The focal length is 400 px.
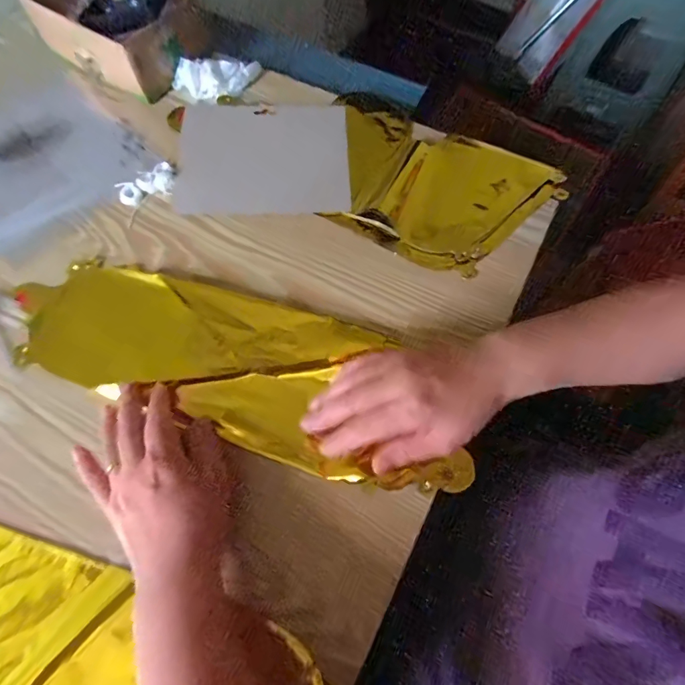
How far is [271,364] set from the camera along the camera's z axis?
14.03 inches

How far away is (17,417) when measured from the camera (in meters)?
0.35

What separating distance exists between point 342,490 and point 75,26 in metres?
0.61

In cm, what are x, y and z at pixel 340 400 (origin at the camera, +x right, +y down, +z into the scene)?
(-0.2, 4.4, 30.2)

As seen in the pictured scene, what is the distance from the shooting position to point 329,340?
363 mm

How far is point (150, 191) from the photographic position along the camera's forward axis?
44.7cm

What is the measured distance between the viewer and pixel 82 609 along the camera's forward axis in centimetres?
28.9

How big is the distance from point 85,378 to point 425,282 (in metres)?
0.33

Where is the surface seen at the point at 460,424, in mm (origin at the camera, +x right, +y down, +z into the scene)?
(81, 56, 273)

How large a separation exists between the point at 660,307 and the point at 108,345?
1.582 feet

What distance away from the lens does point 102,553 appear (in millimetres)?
304

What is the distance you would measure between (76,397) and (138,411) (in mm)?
79

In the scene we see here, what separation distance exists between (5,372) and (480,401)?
1.346ft

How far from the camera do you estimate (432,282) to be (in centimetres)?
40.2

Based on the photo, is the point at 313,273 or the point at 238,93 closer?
the point at 313,273

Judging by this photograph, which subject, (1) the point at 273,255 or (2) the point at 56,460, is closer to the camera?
(2) the point at 56,460

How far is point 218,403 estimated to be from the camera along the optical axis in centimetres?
34.3

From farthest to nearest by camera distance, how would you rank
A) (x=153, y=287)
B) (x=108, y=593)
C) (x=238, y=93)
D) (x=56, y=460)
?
(x=238, y=93) > (x=153, y=287) > (x=56, y=460) > (x=108, y=593)

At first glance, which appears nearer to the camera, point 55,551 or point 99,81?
point 55,551

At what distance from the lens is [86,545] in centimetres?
30.6

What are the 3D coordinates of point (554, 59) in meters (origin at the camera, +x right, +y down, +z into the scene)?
(0.200, -0.267, 0.375)

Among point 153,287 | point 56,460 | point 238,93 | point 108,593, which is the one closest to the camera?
point 108,593

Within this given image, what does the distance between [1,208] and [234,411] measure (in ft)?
1.45
